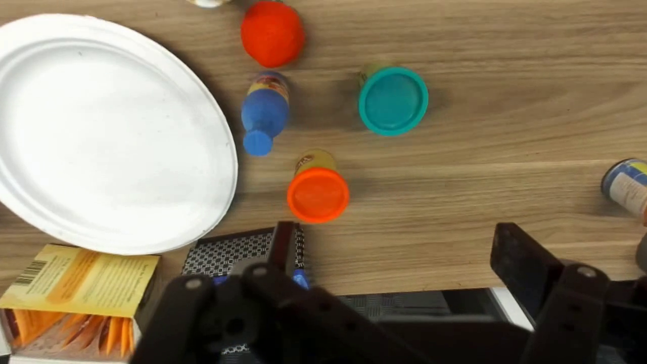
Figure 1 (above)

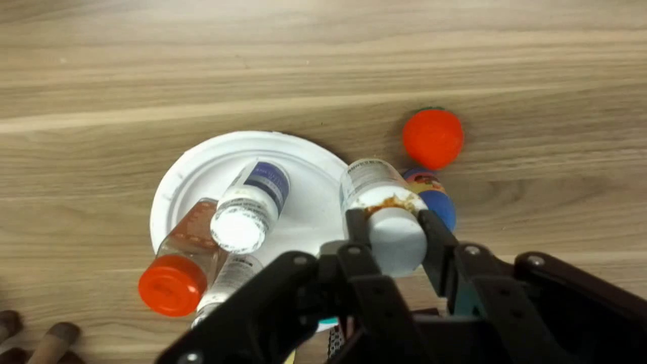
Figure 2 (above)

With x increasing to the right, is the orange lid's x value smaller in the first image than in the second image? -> no
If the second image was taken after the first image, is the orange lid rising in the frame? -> no
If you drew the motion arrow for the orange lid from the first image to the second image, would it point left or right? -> left
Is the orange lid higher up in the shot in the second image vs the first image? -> no
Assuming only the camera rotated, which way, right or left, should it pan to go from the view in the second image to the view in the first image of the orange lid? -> left
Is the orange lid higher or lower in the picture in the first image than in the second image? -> higher
